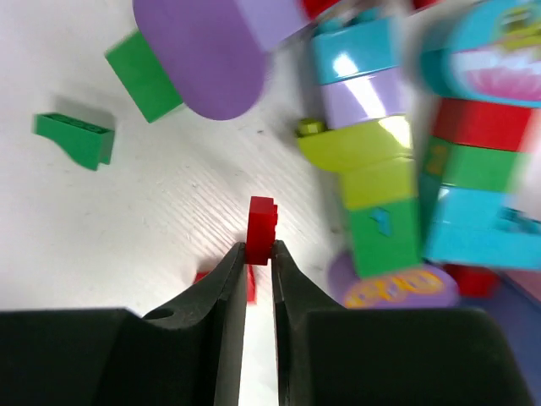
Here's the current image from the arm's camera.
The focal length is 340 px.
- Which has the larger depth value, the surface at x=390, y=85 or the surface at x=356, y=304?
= surface at x=356, y=304
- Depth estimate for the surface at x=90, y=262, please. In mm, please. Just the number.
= 200
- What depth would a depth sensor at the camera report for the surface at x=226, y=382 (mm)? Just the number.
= 79
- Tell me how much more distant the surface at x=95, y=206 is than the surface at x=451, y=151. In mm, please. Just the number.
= 37
